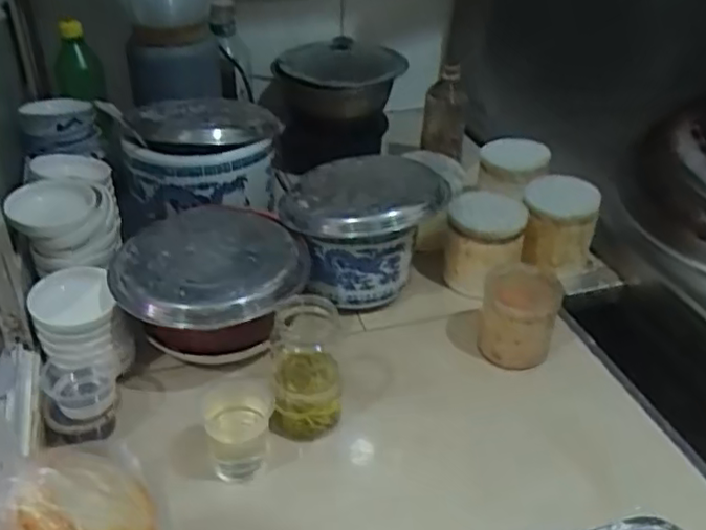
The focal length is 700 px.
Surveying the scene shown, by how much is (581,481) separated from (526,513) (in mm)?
68

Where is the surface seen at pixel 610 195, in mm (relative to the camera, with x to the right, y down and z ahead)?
(413, -112, 1132)

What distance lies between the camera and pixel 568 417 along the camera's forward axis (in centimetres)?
73.5

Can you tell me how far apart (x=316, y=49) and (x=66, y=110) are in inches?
16.31

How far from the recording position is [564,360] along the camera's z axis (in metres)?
0.823

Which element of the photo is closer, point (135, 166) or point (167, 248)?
point (167, 248)

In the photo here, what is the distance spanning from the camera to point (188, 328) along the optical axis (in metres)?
0.659

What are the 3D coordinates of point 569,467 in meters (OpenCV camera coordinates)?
(0.213, 0.200, 0.695)

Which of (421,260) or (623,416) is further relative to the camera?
(421,260)

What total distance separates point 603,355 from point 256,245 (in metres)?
0.437

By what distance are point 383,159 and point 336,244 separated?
0.606 feet

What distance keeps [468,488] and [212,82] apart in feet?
2.017

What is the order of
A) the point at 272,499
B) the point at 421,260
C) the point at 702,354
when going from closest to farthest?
the point at 272,499
the point at 702,354
the point at 421,260

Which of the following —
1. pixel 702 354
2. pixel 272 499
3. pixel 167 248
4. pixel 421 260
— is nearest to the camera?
pixel 272 499

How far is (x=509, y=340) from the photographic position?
0.764m

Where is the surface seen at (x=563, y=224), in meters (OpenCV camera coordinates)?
(0.263, -0.050, 0.882)

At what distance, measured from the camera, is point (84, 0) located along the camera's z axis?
3.090 feet

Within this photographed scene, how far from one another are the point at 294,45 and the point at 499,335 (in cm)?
65.4

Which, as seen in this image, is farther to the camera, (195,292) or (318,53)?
(318,53)

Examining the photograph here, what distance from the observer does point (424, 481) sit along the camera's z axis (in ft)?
2.247

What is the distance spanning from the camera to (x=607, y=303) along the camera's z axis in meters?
0.922

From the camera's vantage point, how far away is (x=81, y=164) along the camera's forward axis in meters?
0.838

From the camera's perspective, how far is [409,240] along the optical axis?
834mm
